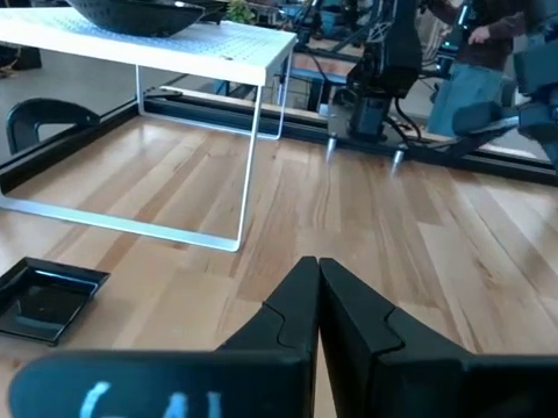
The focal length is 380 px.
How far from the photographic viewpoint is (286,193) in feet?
1.443

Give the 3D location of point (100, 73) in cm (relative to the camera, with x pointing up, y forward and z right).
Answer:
(138.9, 389.4, -182.7)

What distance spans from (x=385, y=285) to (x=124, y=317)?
204 millimetres

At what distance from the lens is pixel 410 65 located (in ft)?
1.709

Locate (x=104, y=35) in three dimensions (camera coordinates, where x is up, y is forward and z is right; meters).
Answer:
(0.128, 0.279, -0.129)

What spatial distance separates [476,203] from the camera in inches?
19.31

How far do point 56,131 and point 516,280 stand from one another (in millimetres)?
539

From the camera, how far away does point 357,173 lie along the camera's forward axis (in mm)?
522

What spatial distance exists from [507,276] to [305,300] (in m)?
0.353

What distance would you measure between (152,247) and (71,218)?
8.2 centimetres

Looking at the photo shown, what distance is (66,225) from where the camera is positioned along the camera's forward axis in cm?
32.8

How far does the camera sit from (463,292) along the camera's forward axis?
1.060 ft

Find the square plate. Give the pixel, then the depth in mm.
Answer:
(30, 301), 246 mm

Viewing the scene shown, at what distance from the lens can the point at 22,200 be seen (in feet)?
1.140

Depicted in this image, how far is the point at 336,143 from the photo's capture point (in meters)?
0.597

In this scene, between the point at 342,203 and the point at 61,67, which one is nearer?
the point at 342,203

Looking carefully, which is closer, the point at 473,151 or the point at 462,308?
the point at 462,308
